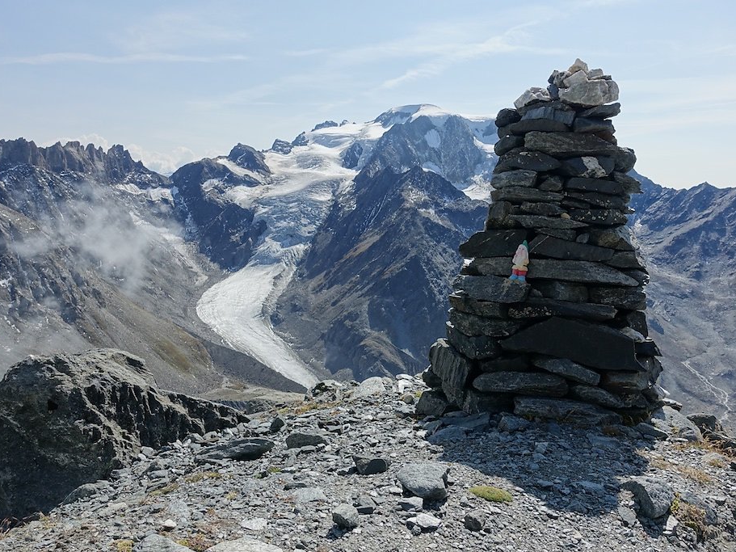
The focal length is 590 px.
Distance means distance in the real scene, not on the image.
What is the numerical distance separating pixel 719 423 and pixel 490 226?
11.4m

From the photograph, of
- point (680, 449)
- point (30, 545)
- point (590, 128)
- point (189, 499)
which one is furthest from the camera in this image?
point (590, 128)

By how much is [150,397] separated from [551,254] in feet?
48.3

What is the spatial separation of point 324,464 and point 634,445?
28.0ft

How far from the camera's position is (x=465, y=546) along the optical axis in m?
10.6

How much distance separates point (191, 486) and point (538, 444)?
353 inches

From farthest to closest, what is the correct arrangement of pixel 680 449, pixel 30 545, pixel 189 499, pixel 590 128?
1. pixel 590 128
2. pixel 680 449
3. pixel 189 499
4. pixel 30 545

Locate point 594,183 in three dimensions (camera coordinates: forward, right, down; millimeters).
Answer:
(19160, 7273, -2987)

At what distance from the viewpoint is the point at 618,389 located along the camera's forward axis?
17979 mm

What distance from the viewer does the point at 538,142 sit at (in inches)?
773

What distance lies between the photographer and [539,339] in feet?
60.0

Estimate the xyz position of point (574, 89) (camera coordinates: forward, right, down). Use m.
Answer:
(19.63, 6.79, -6.15)

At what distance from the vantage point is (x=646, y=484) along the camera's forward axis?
12.6 meters

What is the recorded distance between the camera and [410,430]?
17882 millimetres

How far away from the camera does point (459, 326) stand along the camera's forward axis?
65.9 feet

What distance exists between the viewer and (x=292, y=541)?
1045 cm

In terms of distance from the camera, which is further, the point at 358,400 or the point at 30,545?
the point at 358,400

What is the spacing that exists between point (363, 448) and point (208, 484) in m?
4.22

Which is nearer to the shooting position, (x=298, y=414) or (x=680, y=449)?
(x=680, y=449)

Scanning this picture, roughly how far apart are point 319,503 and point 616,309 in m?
11.5

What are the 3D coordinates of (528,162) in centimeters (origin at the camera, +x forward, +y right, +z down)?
(1955, 529, -372)

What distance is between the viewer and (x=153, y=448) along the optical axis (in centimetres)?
1999

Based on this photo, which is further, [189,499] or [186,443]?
[186,443]
